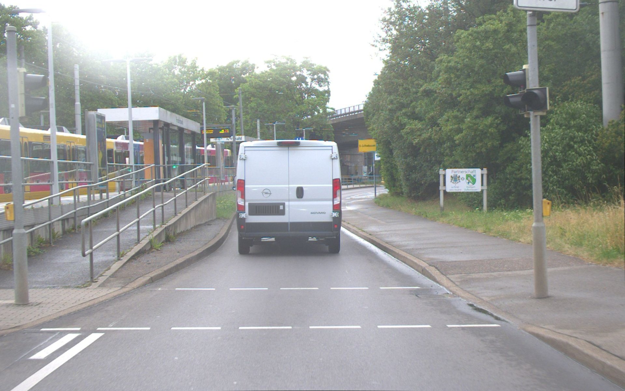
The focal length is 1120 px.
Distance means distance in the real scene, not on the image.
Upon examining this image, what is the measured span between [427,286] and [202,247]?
6601mm

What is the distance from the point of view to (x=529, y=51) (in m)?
32.0

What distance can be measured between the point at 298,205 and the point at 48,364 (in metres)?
12.1

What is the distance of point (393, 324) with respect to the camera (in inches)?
439

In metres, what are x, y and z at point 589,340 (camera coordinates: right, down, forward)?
(2.30, 1.21, 9.18)

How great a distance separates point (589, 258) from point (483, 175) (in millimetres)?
15053

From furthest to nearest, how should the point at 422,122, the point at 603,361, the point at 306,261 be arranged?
the point at 422,122, the point at 306,261, the point at 603,361

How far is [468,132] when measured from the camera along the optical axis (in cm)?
3234

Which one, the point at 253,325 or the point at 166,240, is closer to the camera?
the point at 253,325

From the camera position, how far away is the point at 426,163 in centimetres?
4340

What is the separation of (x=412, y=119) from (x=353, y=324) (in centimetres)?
2686

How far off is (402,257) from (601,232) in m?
3.51

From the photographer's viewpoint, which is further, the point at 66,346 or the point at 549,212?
the point at 549,212

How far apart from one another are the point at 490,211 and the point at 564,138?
2784 millimetres

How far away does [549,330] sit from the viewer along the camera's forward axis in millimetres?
10230

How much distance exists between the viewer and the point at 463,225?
26.0 meters

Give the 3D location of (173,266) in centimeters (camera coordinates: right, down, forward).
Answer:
(-211, 113, 1713)

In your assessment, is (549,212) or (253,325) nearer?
(253,325)

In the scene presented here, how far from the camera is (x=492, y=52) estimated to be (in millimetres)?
33531

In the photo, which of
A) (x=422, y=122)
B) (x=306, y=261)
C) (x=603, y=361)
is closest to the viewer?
(x=603, y=361)

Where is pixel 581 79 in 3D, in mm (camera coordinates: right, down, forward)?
(7509, -3075, 30841)

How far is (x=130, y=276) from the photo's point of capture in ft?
51.6

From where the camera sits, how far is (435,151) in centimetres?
4145
